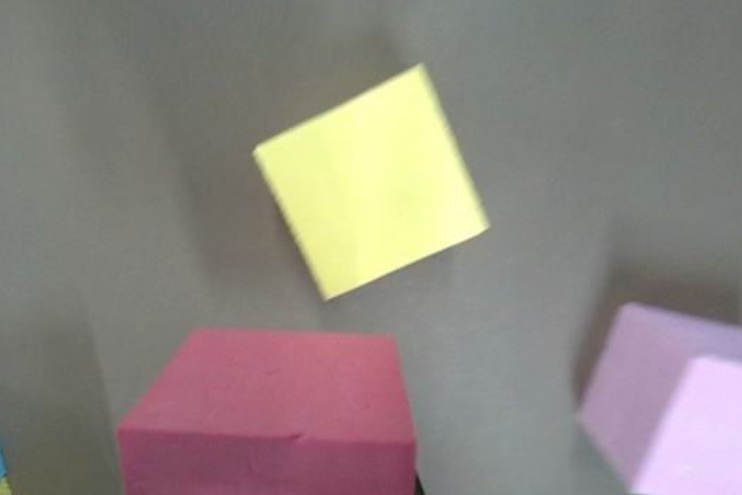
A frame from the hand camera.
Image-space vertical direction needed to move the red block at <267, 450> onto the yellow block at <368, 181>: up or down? Up
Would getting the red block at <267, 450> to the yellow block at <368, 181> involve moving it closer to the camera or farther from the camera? Farther
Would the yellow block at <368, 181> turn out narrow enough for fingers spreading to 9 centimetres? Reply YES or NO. YES
